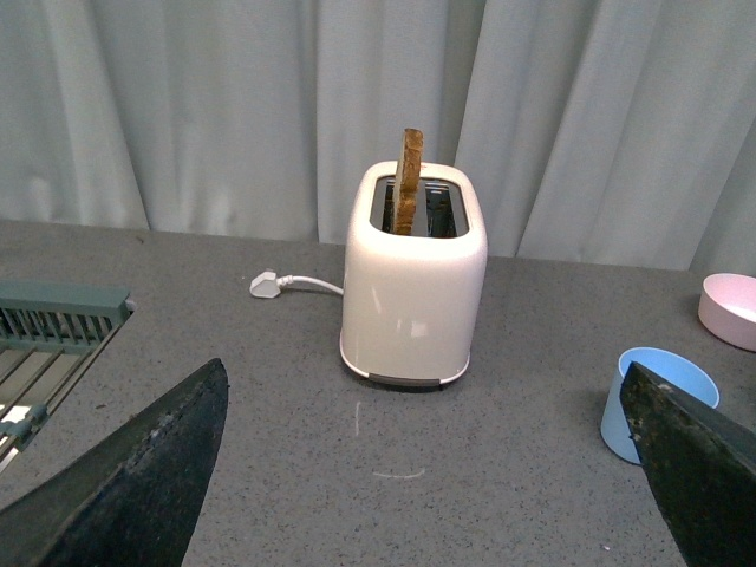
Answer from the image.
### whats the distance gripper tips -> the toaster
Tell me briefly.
Distance is 0.31 metres.

